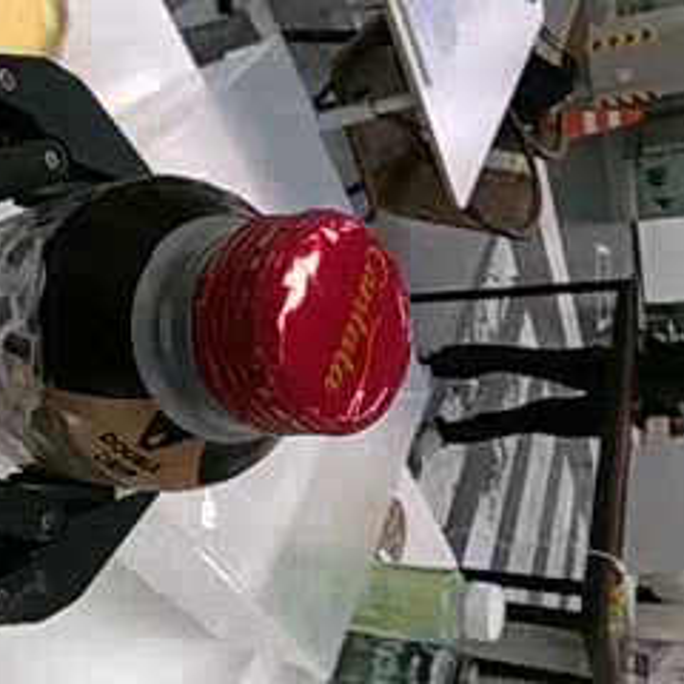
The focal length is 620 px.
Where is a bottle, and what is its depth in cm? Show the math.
Position in the image: (423, 605)
Edges: (364, 596), (502, 616)
Size in pixels = √((502 - 364)² + (616 - 596)²) = 139 px
Real size ≈ 10.5 cm
Distance = focal length × real size / size in pixels = 620 × 10.5 / 139 = 46.8 cm
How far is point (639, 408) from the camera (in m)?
1.833
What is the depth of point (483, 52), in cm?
141.5
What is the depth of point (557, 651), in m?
1.464
